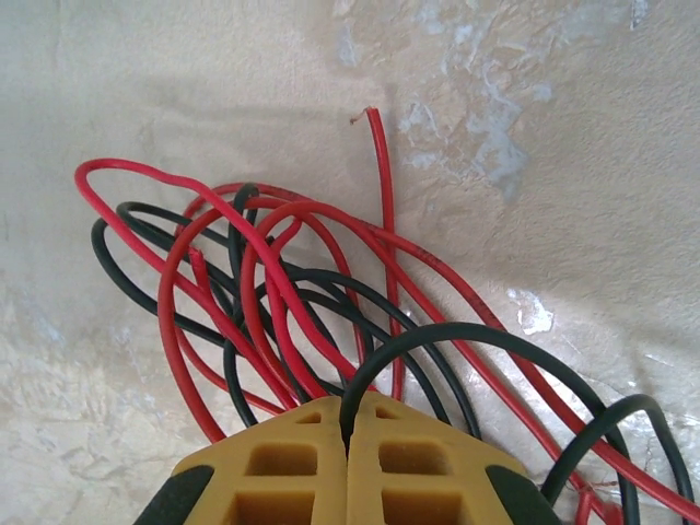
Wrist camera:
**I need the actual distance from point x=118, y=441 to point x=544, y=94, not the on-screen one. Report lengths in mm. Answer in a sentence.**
The distance of point x=118, y=441 from point x=544, y=94 is about 237 mm.

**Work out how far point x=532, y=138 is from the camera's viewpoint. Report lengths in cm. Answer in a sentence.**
The camera sees point x=532, y=138 at a depth of 10.9 cm.

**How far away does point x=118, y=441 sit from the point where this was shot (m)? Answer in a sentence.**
Point x=118, y=441 is at a depth of 0.215 m.

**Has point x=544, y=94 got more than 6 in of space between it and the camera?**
Nope

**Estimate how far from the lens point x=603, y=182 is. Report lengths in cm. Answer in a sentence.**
Point x=603, y=182 appears at a camera distance of 10.6 cm.

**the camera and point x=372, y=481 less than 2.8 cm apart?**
Nope

